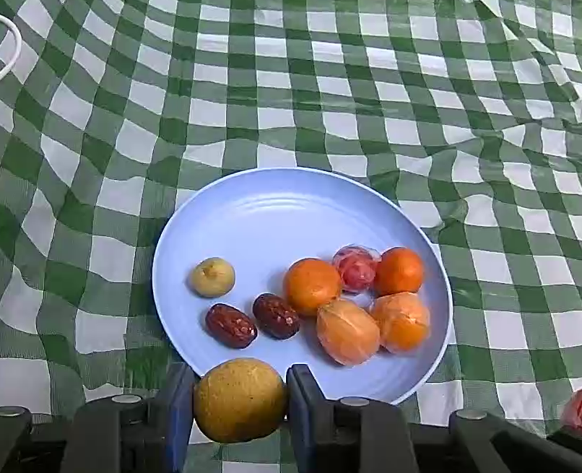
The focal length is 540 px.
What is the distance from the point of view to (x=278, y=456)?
291 mm

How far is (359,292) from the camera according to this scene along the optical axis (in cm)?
35.8

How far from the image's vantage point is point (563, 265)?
1.377 ft

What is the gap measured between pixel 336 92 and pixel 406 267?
236mm

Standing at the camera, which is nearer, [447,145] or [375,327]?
[375,327]

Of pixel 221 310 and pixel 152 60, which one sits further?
pixel 152 60

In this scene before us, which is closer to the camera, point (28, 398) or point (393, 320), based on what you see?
point (28, 398)

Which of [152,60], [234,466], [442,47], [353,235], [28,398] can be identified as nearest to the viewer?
[28,398]

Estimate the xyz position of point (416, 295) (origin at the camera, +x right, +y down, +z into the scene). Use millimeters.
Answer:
(82, 38, 342)

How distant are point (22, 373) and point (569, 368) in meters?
0.360

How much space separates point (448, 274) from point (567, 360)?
116mm

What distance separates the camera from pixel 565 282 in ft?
1.332

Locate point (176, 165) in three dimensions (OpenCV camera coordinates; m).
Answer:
(-0.090, -0.056, 0.414)

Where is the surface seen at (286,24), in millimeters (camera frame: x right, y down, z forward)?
(-2, -242, 583)

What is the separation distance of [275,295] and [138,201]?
0.128 meters

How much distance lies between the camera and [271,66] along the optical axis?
53.2 centimetres

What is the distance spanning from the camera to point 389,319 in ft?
1.074

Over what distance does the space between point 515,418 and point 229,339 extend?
19.8cm

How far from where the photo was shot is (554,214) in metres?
0.464

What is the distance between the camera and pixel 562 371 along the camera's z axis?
1.150 ft

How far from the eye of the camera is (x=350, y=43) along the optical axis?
1.894 feet

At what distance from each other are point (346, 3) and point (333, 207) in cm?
31.9

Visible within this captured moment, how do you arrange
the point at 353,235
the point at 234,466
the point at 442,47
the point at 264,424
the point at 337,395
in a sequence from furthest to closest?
1. the point at 442,47
2. the point at 353,235
3. the point at 337,395
4. the point at 234,466
5. the point at 264,424
